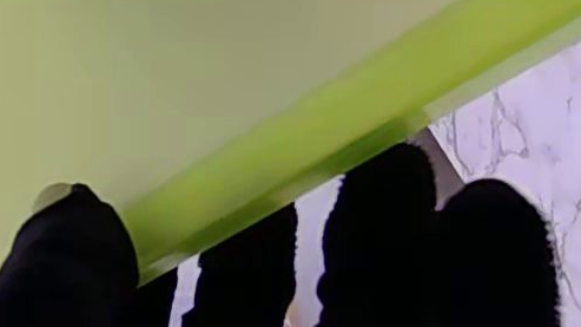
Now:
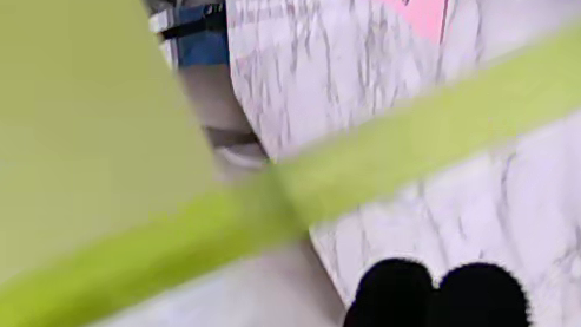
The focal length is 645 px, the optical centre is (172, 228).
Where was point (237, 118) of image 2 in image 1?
out of view
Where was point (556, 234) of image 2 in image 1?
out of view
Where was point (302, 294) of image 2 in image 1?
hidden
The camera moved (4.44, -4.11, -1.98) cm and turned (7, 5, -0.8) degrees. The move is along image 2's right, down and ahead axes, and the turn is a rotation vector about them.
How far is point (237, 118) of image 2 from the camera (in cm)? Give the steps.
Match in image 1: out of view, so can't triangulate
Depth by eye: about 95.6 cm
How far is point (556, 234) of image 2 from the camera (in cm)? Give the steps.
Match in image 1: out of view, so can't triangulate
Depth by eye: about 29.3 cm
